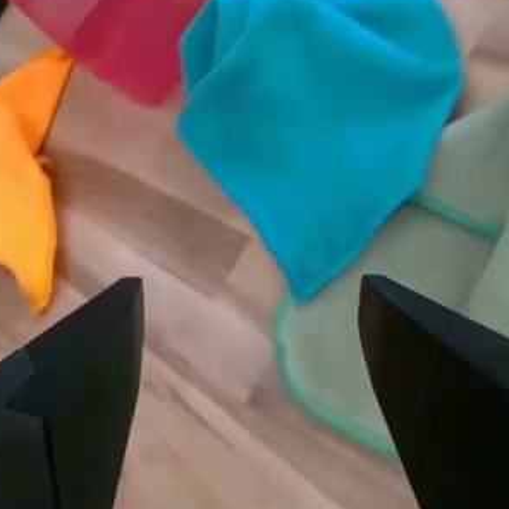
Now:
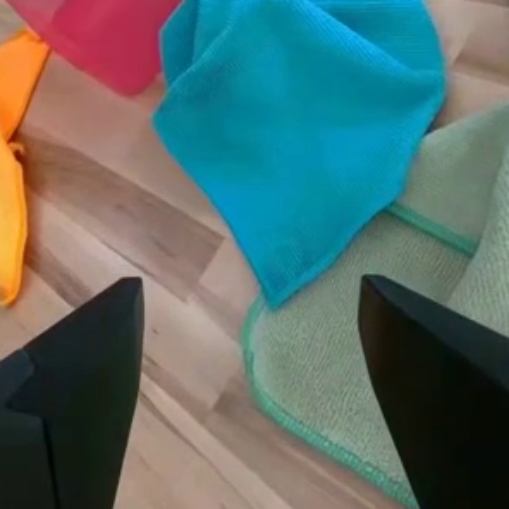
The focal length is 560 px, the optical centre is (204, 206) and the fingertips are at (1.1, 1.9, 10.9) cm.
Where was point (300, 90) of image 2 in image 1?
[318, 90]
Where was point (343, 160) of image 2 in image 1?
[364, 155]
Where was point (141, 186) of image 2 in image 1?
[168, 192]
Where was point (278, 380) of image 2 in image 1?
[310, 372]
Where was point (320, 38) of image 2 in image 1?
[336, 38]
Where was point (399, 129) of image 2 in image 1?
[419, 122]
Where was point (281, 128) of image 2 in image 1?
[302, 127]
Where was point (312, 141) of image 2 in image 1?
[332, 139]
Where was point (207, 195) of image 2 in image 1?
[231, 196]
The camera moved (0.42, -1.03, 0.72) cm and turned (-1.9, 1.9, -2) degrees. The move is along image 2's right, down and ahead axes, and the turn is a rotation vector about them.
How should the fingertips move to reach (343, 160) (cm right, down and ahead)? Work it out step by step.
Match in image 1: (364, 155)
Lens distortion: small
Without the rotation = (364, 155) rotated by (1.9, -1.9, 2) degrees = (347, 142)
Shift in y = 142 - 160 = -18 px
Pixels from centre = 142 - 206 = -64 px
Depth = (focal length * move down - pixels from centre * move ahead) / shift = (560 * (-1.03) - (-64) * 0.72) / (-18) = (-576.8 - (-46.08)) / (-18) = -530.72 / (-18) = 29.5 cm
Right of the camera = (x - centre x) * depth / focal length = (343 - 204) * 29.5 / 560 = 7.3 cm
Down from the camera = (y - centre y) * depth / focal length = (160 - 206) * 29.5 / 560 = -2.4 cm
From the fingertips = (right, down, depth) - fingertips = (7.3, -2.4, 29.5) - (1.1, 1.9, 10.9) = (6.2, -4.3, 18.6) cm
Between the fingers? no
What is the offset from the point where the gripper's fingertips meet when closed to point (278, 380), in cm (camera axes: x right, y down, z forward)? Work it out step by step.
Match in image 1: (310, 372)
Lens distortion: small
Without the rotation = (310, 372) rotated by (1.9, -1.9, 2) degrees = (285, 354)
Shift in y = 354 - 380 = -26 px
Pixels from centre = 354 - 206 = 148 px
Depth = (focal length * move down - pixels from centre * move ahead) / shift = (560 * (-1.03) - 148 * 0.72) / (-26) = (-576.8 - 106.56) / (-26) = -683.36 / (-26) = 26.3 cm
Right of the camera = (x - centre x) * depth / focal length = (278 - 204) * 26.3 / 560 = 3.5 cm
Down from the camera = (y - centre y) * depth / focal length = (380 - 206) * 26.3 / 560 = 8.2 cm
From the fingertips = (right, down, depth) - fingertips = (3.5, 8.2, 26.3) - (1.1, 1.9, 10.9) = (2.4, 6.3, 15.4) cm
Between the fingers? no
